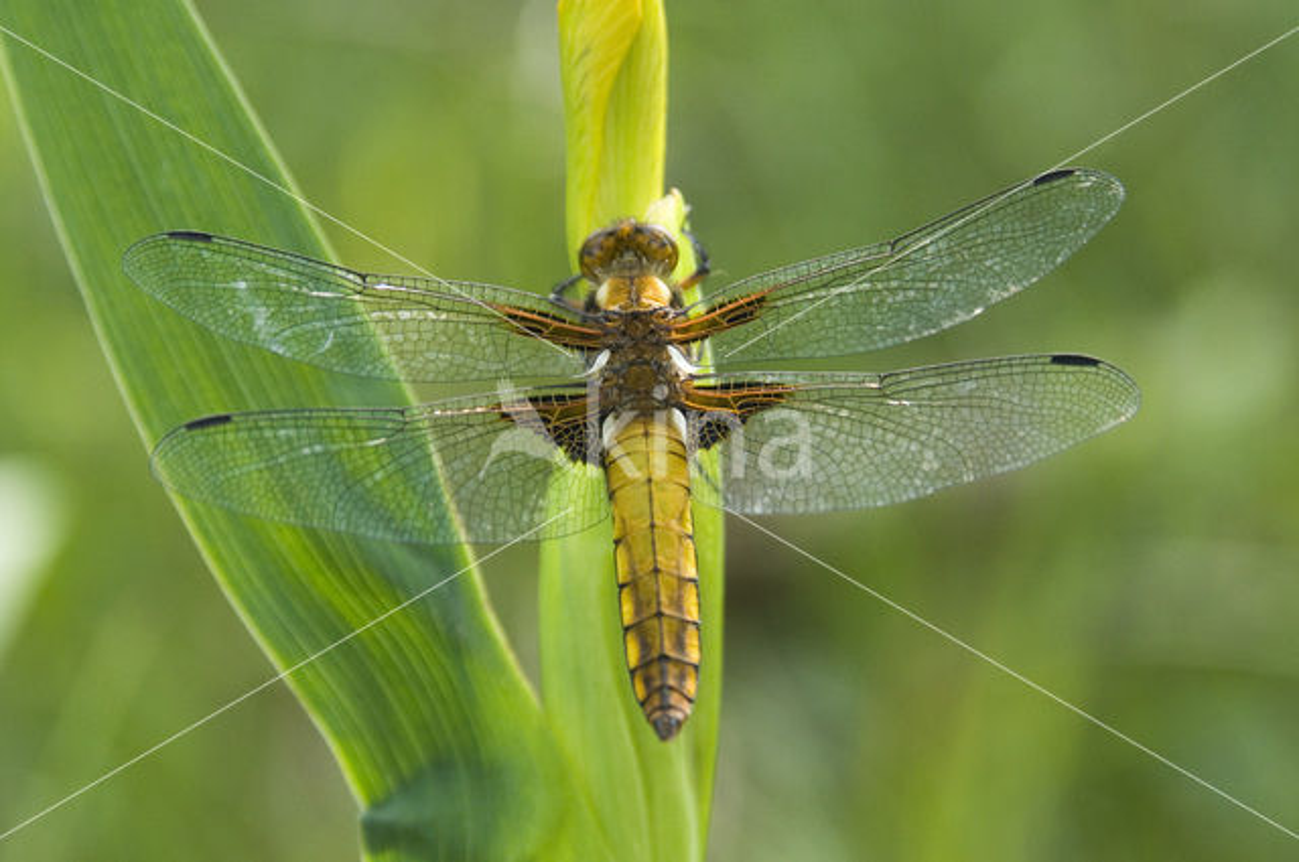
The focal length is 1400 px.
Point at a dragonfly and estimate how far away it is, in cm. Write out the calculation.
Location: (636, 396)
Endpoints: (165, 437), (1131, 380)
Size in pixels = sqrt((1131 - 165)^2 + (437 - 380)^2) = 968 px
Physical size: about 7.2 cm
Depth = focal length * physical size / size in pixels = 1400 * 7.2 / 968 = 10.4 cm
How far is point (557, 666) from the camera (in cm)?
9.9
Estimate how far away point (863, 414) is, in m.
0.11
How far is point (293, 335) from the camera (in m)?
0.10
